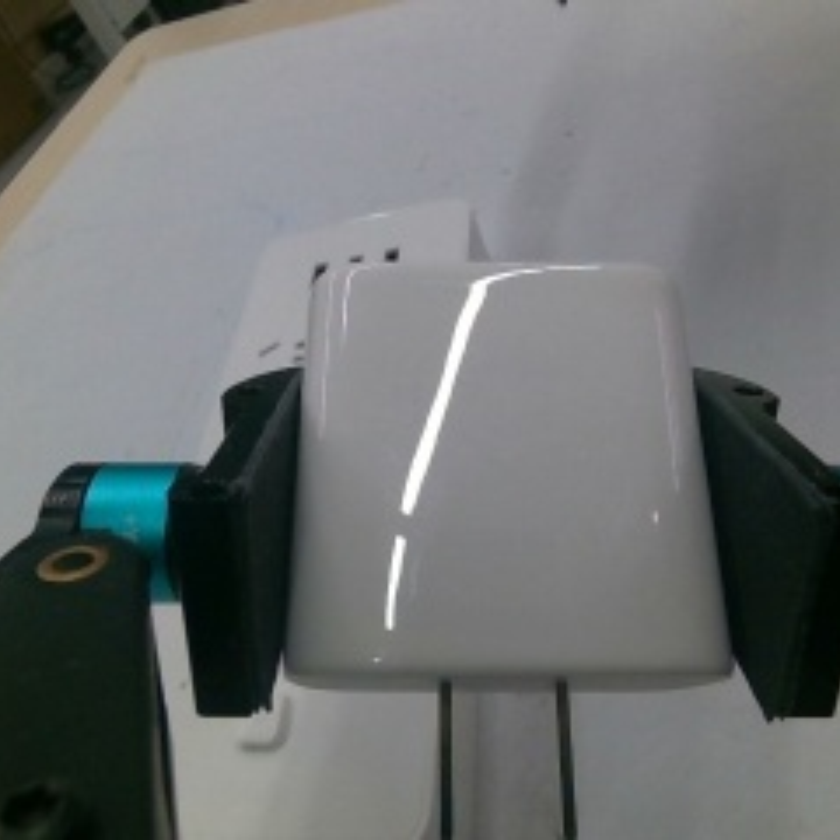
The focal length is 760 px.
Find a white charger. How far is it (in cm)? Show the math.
Location: (505, 474)
Edge pixels: (507, 264), (507, 677)
Size in pixels = 677 - 264 = 413 px
True size ≈ 4.9 cm
Distance from the camera = focal length · true size / size in pixels = 760 · 4.9 / 413 = 9.0 cm
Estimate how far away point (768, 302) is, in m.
0.25
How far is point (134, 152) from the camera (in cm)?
48.8
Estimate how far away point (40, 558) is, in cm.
6.9
